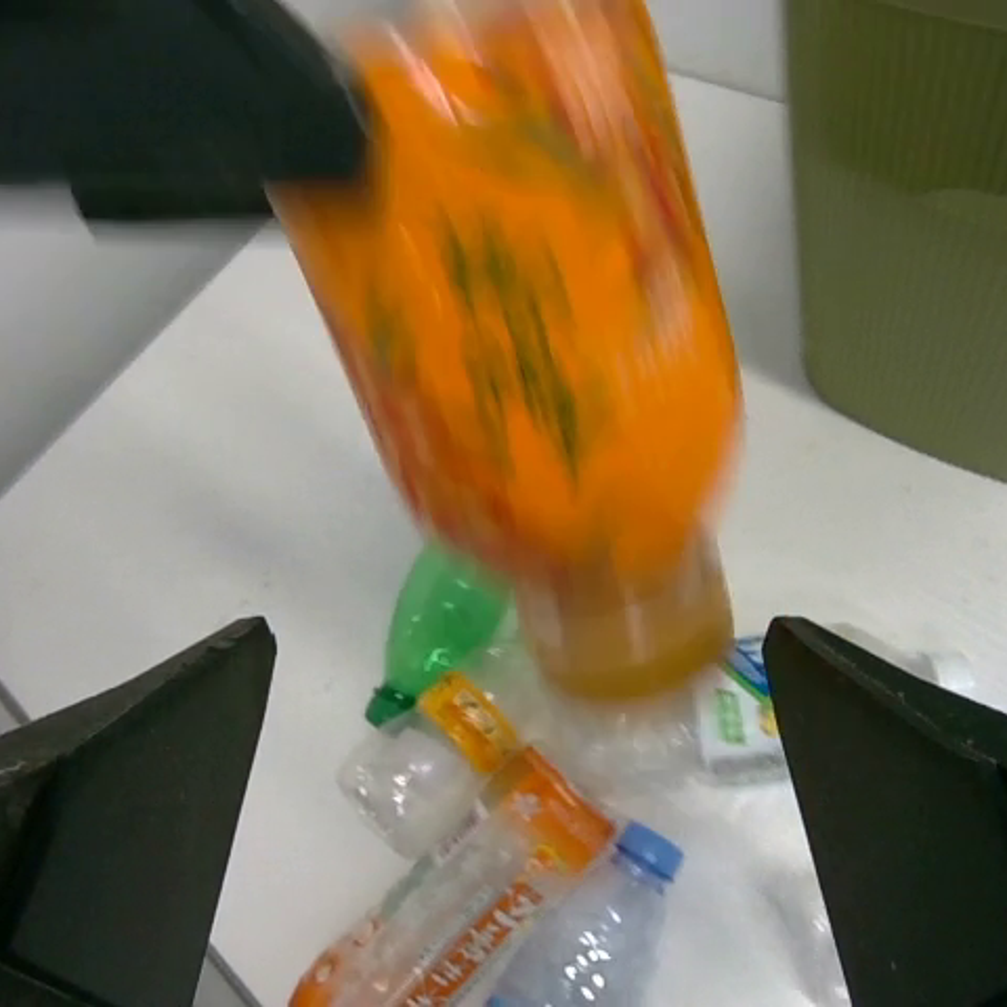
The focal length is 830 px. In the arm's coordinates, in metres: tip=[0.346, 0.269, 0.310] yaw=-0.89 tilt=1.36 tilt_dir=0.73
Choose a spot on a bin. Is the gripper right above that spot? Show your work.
Bin: pixel (978, 231)
Spot straight below the gripper: (678, 844)
Gap right in the picture ≈ 0.156 m
Gap up in the picture ≈ 0.199 m
Picture right, in the arm's axes = (cos(yaw), sin(yaw)) = (cos(-0.89), sin(-0.89)) = (0.629, -0.777)
Picture up, in the arm's axes = (-sin(yaw), cos(yaw)) = (0.777, 0.629)
Move = gap right * picture right + gap up * picture up = 0.156 * (0.629, -0.777) + 0.199 * (0.777, 0.629) = (0.253, 0.004) m
New position = tip + move = (0.346, 0.269) + (0.253, 0.004) = (0.599, 0.273) m
Distance to move = sqrt(0.253^2 + 0.004^2) = 0.253 m
Lined up (within 0.02 m)? 0.253 >= 0.02, so no
